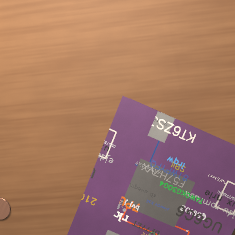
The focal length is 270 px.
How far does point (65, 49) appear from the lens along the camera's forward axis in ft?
0.97

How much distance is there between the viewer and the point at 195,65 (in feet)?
0.86

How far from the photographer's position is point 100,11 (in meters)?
0.29

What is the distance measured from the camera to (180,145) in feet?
0.77

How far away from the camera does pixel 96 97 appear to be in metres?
0.29

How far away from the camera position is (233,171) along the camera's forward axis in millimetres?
222

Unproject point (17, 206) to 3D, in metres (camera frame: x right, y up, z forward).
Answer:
(-0.104, -0.099, 0.310)

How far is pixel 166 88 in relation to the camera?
27.0 cm

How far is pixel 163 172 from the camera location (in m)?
0.24
